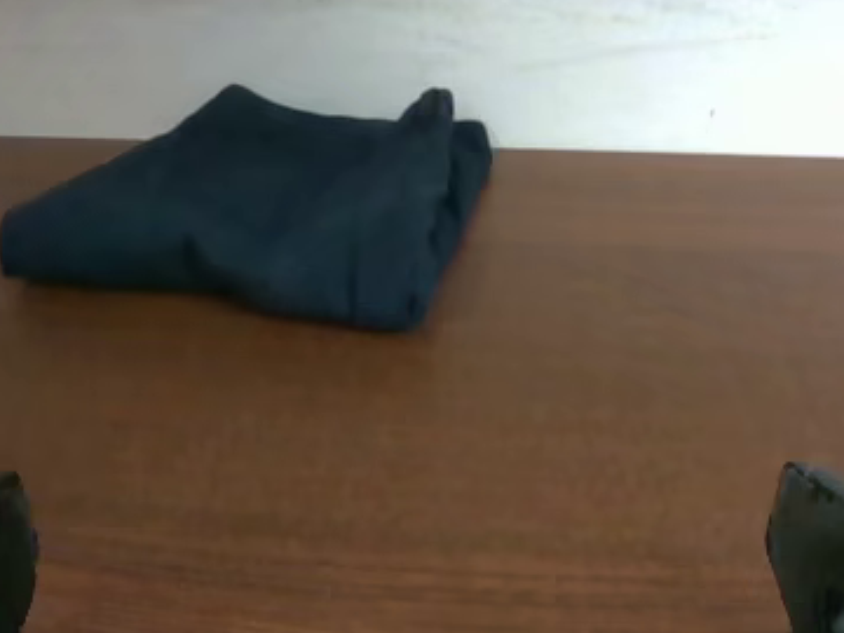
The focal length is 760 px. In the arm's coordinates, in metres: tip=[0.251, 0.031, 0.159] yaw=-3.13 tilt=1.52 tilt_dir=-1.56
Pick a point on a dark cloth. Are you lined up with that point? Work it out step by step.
Dark cloth: pixel (282, 209)
Where the gripper would land, going straight down: below the image
Offset right in the image ~ -0.082 m
Offset up in the image ~ 0.357 m
Image right, in the arm's axes = (cos(yaw), sin(yaw)) = (cos(-3.13), sin(-3.13)) = (-1.000, -0.012)
Image up, in the arm's axes = (-sin(yaw), cos(yaw)) = (0.012, -1.000)
Move = offset right * image right + offset up * image up = -0.082 * (-1.000, -0.012) + 0.357 * (0.012, -1.000) = (0.086, -0.356) m
Goal = tip + move = (0.251, 0.031) + (0.086, -0.356) = (0.337, -0.325) m
Distance to move = sqrt(0.086**2 + (-0.356)**2) = 0.366 m
Lined up (within 0.02 m)? 0.366 >= 0.02, so no
